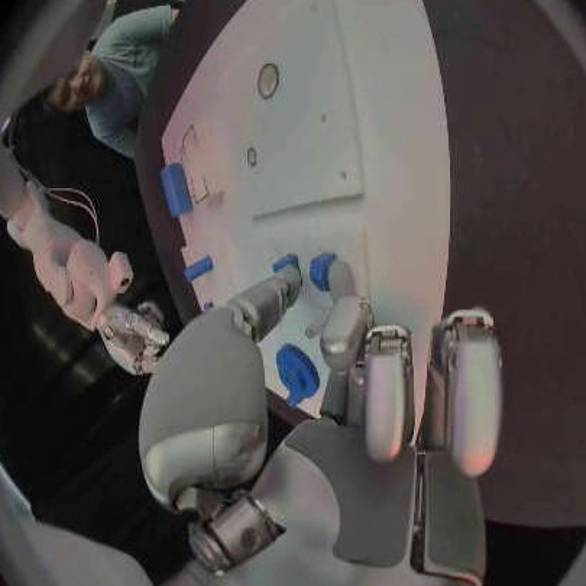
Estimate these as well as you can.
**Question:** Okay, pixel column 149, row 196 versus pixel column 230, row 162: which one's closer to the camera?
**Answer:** pixel column 230, row 162

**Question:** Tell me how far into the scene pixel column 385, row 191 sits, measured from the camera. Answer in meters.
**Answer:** 0.101

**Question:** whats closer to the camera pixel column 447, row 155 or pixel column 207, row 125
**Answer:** pixel column 447, row 155

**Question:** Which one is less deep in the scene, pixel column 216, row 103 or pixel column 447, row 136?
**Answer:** pixel column 447, row 136

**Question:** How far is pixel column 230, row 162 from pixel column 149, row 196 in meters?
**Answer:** 0.358

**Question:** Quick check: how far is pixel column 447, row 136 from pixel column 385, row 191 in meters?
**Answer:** 0.044

